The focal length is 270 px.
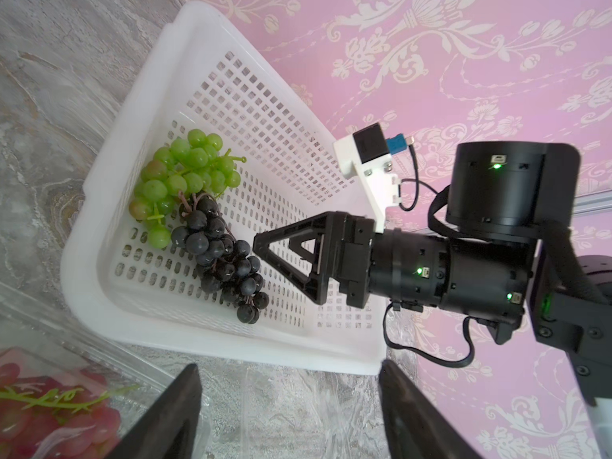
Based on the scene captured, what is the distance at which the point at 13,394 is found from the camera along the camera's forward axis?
0.441 feet

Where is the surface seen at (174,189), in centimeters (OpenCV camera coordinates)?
(-11.7, -3.3, 22.8)

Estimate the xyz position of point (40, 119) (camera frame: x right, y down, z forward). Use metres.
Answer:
(-0.213, -0.082, 0.199)

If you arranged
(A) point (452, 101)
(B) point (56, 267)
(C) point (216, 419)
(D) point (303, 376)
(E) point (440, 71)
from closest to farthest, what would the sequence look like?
(B) point (56, 267)
(C) point (216, 419)
(D) point (303, 376)
(E) point (440, 71)
(A) point (452, 101)

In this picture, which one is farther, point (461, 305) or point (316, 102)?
point (316, 102)

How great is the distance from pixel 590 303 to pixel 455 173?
0.326 ft

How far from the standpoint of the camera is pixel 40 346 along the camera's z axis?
0.580 ft

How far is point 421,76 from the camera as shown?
0.444 m

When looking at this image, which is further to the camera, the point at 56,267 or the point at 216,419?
the point at 216,419

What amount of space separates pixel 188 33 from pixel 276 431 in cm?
39.2

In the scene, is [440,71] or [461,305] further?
[440,71]

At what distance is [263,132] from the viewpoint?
1.084 ft

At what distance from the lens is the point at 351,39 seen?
0.400m

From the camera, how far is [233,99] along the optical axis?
0.950ft

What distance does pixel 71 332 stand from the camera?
191 mm

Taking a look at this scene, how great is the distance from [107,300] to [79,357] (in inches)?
4.32

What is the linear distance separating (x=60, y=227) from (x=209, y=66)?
187mm

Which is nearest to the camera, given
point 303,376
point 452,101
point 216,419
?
point 216,419

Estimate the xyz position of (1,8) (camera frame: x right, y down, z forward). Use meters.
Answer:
(-0.240, -0.164, 0.193)

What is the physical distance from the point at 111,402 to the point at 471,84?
1.970 feet

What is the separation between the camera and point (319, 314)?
40.5cm

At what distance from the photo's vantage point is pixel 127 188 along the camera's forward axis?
5.96 inches

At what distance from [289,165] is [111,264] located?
0.242 m
